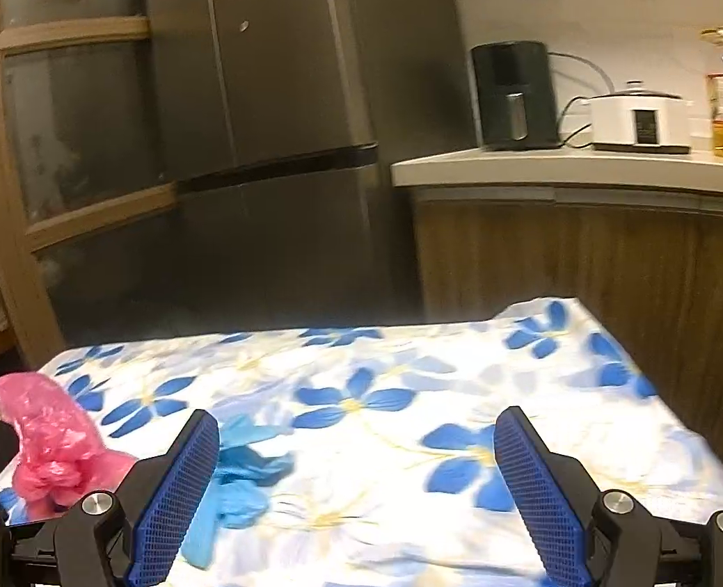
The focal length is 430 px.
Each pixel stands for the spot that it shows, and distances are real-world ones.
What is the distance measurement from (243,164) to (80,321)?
67.2cm

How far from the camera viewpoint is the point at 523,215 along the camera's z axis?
0.801 m

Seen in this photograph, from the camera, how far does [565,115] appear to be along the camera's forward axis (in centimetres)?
106.7

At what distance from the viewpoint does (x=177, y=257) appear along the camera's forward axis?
1346mm

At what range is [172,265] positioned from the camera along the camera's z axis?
4.401ft

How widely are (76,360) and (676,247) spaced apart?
1.014 meters

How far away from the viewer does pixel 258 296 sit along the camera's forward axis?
115.2 centimetres

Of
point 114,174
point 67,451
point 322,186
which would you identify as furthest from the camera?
point 114,174

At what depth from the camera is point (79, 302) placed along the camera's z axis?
1068 mm

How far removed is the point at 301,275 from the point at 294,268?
0.086 feet

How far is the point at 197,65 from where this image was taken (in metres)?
0.973

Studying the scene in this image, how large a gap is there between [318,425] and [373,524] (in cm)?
11.4

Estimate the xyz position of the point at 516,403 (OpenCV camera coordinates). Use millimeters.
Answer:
(131, 91, 337)

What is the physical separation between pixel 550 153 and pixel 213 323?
1101mm

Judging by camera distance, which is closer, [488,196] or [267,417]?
[267,417]

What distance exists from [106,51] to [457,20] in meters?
1.129

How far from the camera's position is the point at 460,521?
8.33 inches

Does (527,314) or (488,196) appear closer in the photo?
(527,314)

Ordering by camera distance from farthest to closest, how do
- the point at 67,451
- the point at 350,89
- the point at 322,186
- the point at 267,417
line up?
the point at 322,186 → the point at 350,89 → the point at 267,417 → the point at 67,451

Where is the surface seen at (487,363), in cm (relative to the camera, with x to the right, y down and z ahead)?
(12.4, 6.8, 40.7)

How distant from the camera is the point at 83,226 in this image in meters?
1.047

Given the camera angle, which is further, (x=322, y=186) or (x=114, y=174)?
(x=114, y=174)

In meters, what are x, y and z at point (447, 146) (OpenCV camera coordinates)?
(0.238, -0.406, 1.122)
